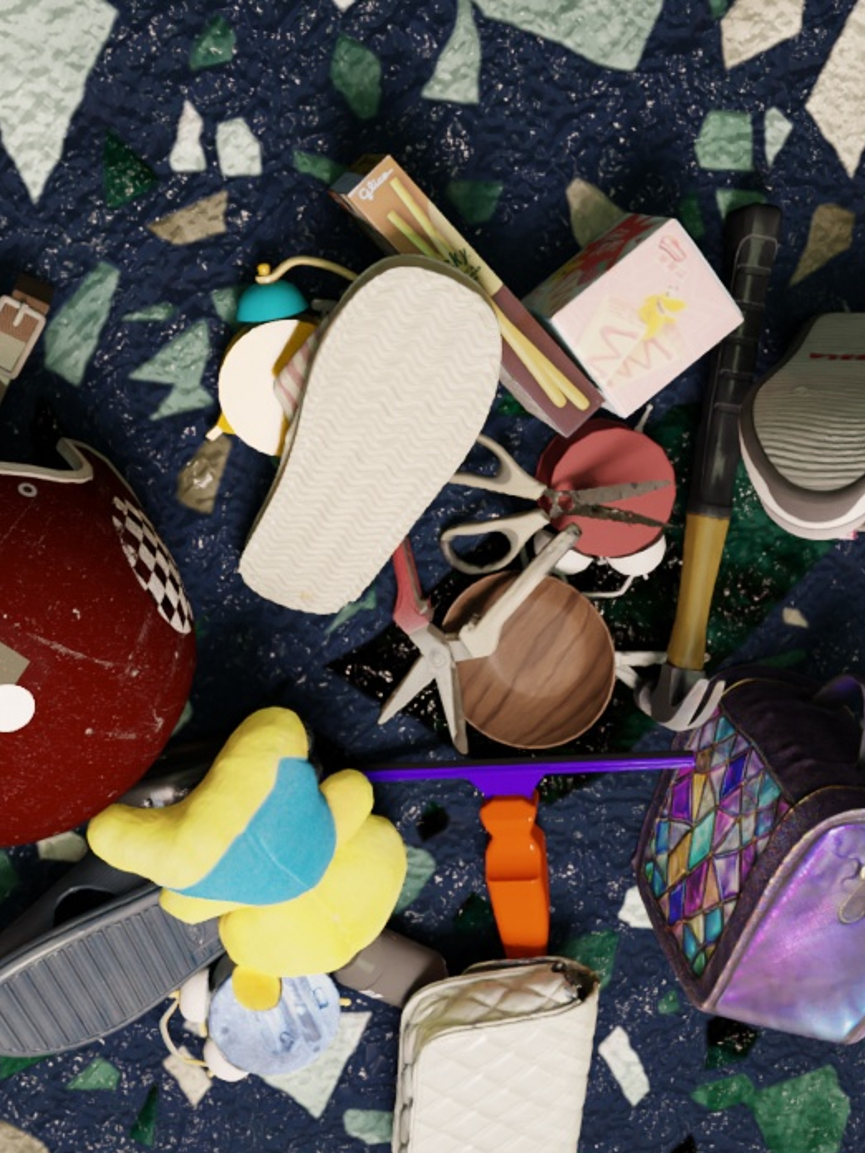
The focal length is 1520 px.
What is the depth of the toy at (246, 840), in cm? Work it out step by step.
Opposite edges: (86, 834), (406, 870)
True size across the line of sight ≈ 19.6 cm
Size in the image = √((406 - 86)² + (870 - 834)²) = 322 px
Depth = focal length · true size / size in the image = 1520 · 19.6 / 322 = 92.5 cm
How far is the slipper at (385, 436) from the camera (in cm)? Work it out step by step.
Opposite edges: (440, 262), (318, 614)
True size across the line of sight ≈ 22.1 cm
Size in the image = √((440 - 318)² + (614 - 262)²) = 373 px
Depth = focal length · true size / size in the image = 1520 · 22.1 / 373 = 90.1 cm
